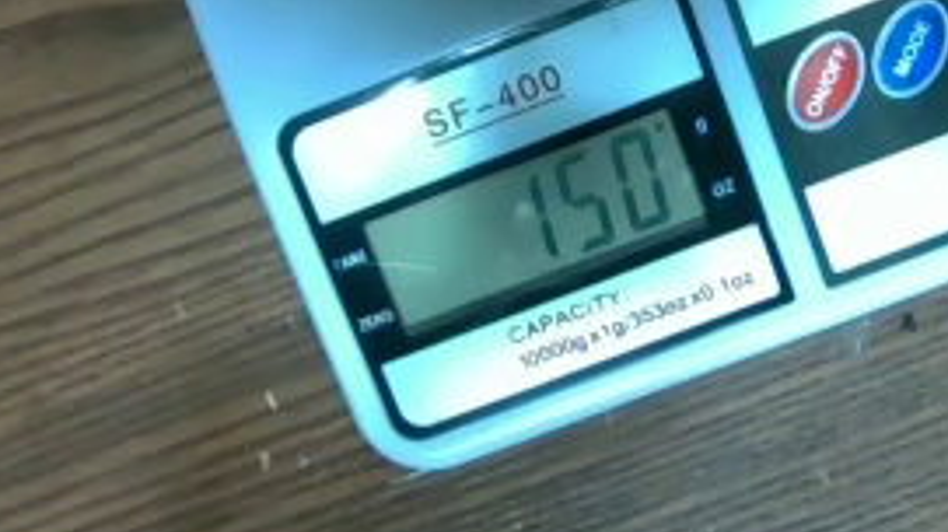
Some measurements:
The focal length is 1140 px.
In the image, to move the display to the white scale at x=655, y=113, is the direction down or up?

up

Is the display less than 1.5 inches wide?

yes

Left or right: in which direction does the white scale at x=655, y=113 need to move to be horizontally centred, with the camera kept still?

left

